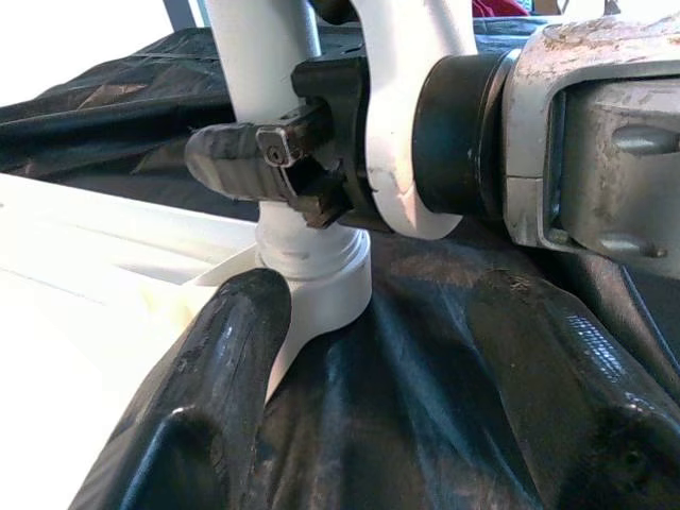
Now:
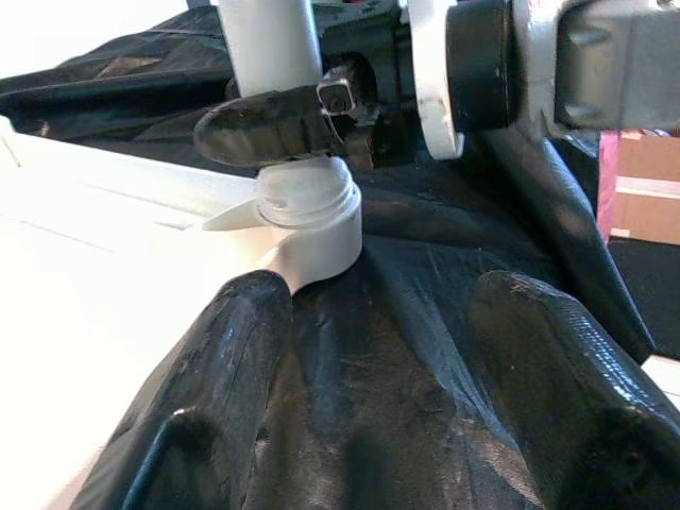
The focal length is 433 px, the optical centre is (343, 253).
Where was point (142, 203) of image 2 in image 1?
[132, 249]
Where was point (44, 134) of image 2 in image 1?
[27, 172]
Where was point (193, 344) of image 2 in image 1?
on the gripper
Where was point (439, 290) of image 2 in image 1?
[455, 338]
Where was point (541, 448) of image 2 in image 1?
on the gripper
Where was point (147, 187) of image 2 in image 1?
[136, 232]
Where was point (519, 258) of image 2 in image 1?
hidden
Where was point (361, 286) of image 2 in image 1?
[371, 335]
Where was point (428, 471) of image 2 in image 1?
out of view
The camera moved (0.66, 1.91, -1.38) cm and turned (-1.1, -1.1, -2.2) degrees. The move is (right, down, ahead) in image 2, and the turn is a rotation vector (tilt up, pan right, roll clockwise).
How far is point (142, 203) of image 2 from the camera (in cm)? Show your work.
In image 1: (132, 249)
Lens distortion: small
Corrected for the turn = (132, 249) rotated by (1.1, 1.1, 2.2) degrees = (143, 233)
Parallax in y = 233 - 203 = 30 px
Pixels from centre = 233 - 253 = -20 px
Depth = (focal length × move down - pixels from centre × move ahead) / parallax = (433 × 1.91 - (-20) × (-1.38)) / 30 = (827.03 - 27.6) / 30 = 799.43 / 30 = 26.6 cm
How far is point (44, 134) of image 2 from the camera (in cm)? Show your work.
In image 1: (27, 172)
Lens distortion: small
Corrected for the turn = (27, 172) rotated by (1.1, 1.1, 2.2) degrees = (42, 153)
Parallax in y = 153 - 134 = 19 px
Pixels from centre = 153 - 253 = -100 px
Depth = (focal length × move down - pixels from centre × move ahead) / parallax = (433 × 1.91 - (-100) × (-1.38)) / 19 = (827.03 - 138) / 19 = 689.03 / 19 = 36.3 cm
